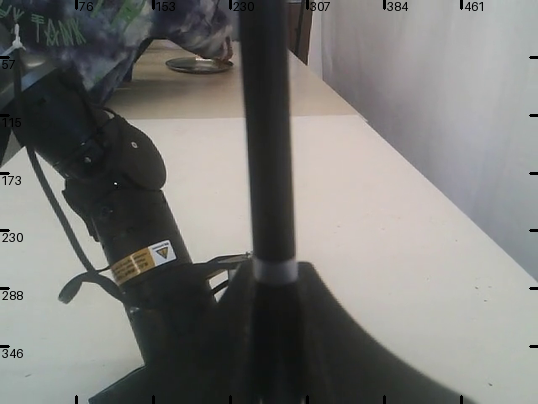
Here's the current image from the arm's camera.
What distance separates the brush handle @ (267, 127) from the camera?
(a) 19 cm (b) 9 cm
(b)
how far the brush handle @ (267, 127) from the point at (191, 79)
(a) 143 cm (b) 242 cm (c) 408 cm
(a)
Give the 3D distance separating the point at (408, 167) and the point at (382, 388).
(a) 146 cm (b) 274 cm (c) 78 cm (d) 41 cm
(c)
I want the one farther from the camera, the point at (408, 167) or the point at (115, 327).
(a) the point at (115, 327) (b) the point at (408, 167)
(b)
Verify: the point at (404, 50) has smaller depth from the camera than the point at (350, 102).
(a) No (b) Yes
(b)
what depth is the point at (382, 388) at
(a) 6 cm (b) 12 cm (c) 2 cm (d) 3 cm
(a)
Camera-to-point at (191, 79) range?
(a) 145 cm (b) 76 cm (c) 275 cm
(a)
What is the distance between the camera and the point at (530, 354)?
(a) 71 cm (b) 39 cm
(b)
